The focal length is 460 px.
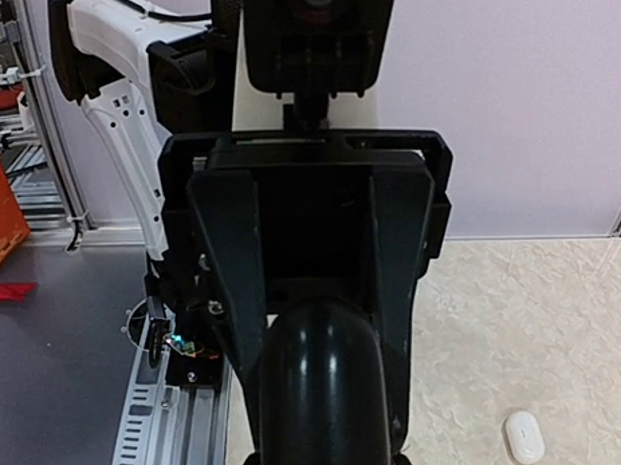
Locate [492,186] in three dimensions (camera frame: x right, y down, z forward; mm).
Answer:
(302, -76, 716)

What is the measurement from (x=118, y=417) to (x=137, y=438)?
0.129 feet

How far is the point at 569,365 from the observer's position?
20.91 inches

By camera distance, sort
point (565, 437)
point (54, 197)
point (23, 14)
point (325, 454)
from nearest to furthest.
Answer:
point (325, 454)
point (565, 437)
point (23, 14)
point (54, 197)

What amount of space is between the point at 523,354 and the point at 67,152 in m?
0.735

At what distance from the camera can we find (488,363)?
54.1 cm

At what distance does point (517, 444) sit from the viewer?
439mm

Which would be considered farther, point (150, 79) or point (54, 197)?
point (54, 197)

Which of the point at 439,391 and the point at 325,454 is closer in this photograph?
the point at 325,454

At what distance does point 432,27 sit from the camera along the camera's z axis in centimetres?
54.6

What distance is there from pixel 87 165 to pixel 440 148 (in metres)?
0.659

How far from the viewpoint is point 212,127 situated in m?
0.245

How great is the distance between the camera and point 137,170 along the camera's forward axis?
445 mm

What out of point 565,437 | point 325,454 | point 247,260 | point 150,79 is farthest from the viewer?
point 565,437

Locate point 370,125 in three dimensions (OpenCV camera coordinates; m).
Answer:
(0.023, -0.040, 0.169)

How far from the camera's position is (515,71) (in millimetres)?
583

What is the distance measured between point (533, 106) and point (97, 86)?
0.590 metres

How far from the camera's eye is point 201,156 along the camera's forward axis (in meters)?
0.151

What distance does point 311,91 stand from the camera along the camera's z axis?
0.392 ft

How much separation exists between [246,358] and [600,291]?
28.10 inches

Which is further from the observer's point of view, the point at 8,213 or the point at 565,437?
the point at 8,213

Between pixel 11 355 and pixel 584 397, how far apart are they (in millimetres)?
776

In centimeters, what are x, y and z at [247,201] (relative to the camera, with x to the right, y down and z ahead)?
(-1.7, -0.9, 12.6)
